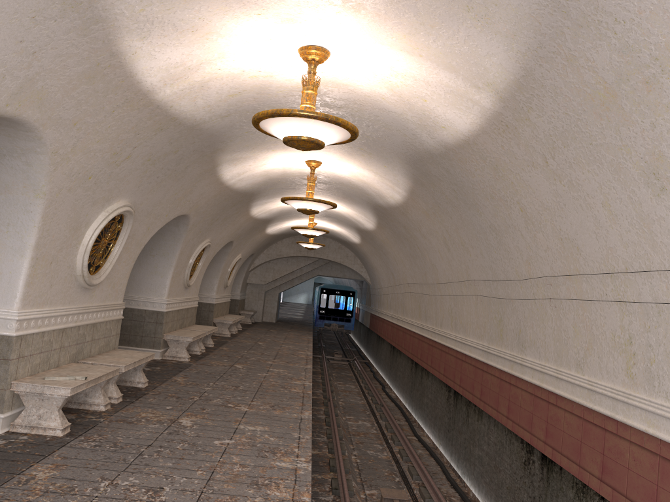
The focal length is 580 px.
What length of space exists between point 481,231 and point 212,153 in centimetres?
398

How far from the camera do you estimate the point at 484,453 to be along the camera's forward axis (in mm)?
8414

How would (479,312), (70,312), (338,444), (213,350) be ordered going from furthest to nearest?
(213,350)
(338,444)
(479,312)
(70,312)

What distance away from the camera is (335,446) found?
10088mm

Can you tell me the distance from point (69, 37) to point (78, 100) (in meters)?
0.88

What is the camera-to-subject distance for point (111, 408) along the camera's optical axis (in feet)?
23.9

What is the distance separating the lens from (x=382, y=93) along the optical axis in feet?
20.4

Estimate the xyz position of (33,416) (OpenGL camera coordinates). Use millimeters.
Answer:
(-3097, -1701, -5952)

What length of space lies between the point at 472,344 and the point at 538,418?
2.84 m

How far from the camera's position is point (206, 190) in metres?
10.2

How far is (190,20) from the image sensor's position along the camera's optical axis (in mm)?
4650

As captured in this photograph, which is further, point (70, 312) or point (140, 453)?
point (70, 312)

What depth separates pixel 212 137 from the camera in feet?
25.5

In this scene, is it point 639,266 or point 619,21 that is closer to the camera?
point 619,21

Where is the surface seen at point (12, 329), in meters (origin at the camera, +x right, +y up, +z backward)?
(-3.26, -0.79, -5.87)

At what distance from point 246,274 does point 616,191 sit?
68.9ft

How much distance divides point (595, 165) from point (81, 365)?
245 inches

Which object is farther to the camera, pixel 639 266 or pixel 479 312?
pixel 479 312

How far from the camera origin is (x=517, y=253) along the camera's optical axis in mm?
6799

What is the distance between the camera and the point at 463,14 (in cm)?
410

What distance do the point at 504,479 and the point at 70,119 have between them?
6572 millimetres

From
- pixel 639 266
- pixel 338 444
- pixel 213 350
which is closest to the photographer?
pixel 639 266

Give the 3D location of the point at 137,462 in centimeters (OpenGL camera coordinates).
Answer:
(-183, -196, -538)
